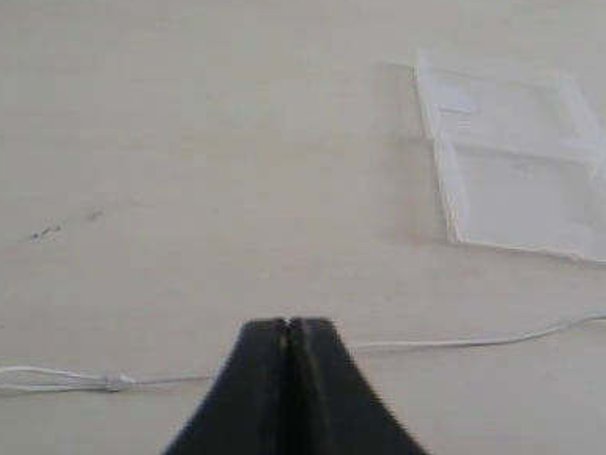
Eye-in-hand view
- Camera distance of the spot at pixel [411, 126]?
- approx. 495 mm
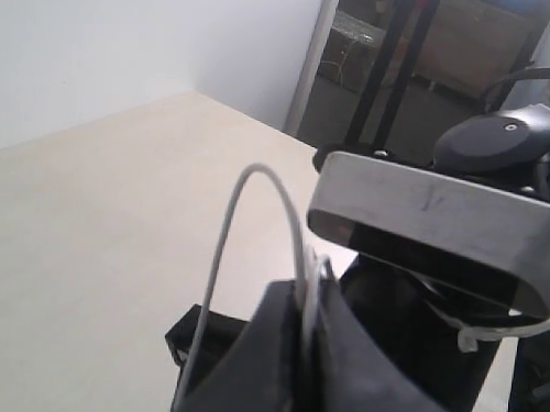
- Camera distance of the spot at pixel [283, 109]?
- approx. 1601 mm
